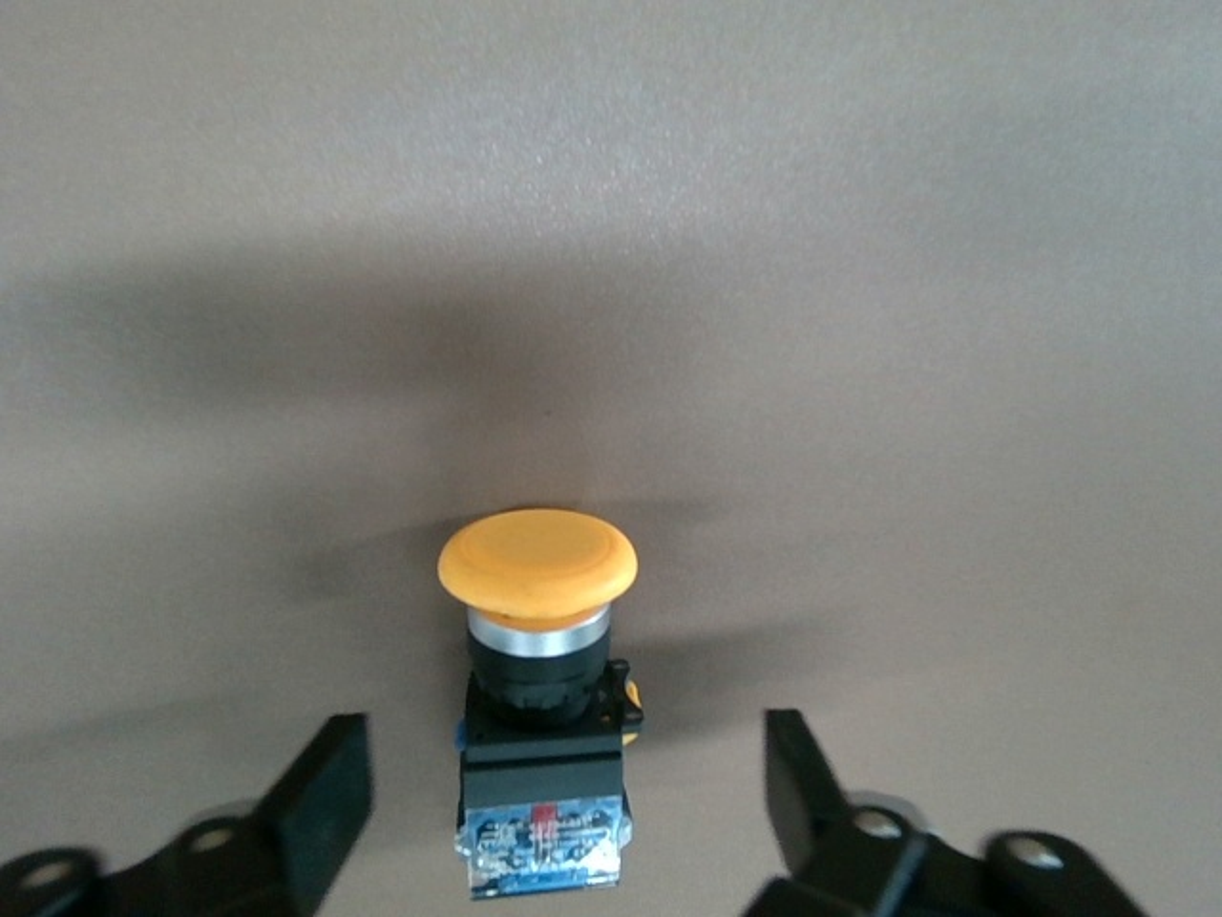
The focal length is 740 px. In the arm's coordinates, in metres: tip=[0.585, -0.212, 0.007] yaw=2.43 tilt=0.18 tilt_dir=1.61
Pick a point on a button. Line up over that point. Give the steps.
Button: at (541, 717)
Spot straight below the gripper: (567, 730)
Offset right in the picture ≈ -0.006 m
Offset up in the picture ≈ 0.015 m
Picture right, in the arm's axes = (cos(yaw), sin(yaw)) = (cos(2.43), sin(2.43)) = (-0.757, 0.653)
Picture up, in the arm's axes = (-sin(yaw), cos(yaw)) = (-0.653, -0.757)
Move = offset right · picture right + offset up · picture up = -0.006 · (-0.757, 0.653) + 0.015 · (-0.653, -0.757) = (-0.005, -0.015) m
Target = tip + move = (0.585, -0.212) + (-0.005, -0.015) = (0.580, -0.227) m
Distance to move = √((-0.005)² + (-0.015)²) = 0.016 m
Lined up already (within 0.02 m)? 0.016 < 0.02, so yes
